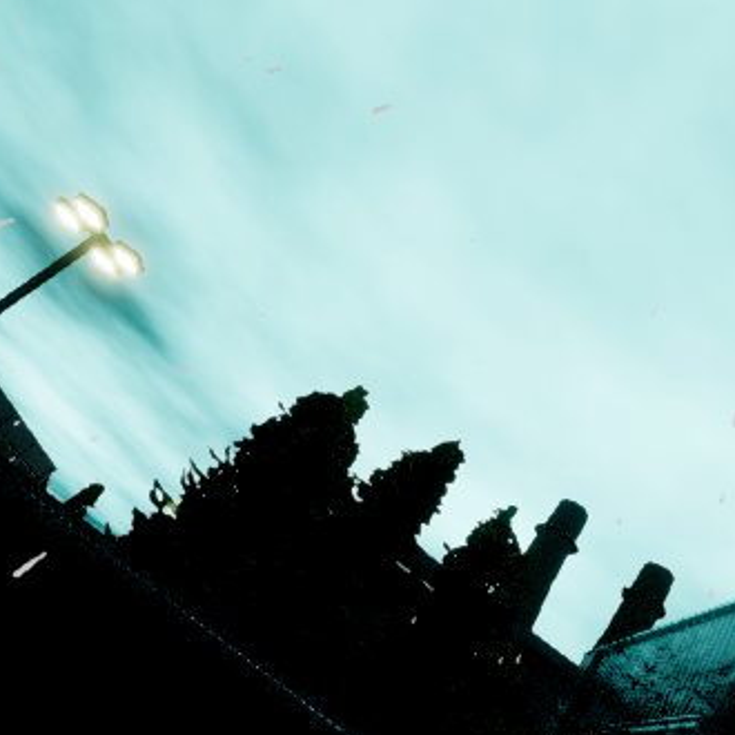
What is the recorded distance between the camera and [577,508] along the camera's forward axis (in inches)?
1923

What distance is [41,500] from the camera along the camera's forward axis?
6.33 m

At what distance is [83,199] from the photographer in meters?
18.2

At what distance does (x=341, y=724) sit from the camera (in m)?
5.67

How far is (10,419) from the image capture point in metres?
84.2
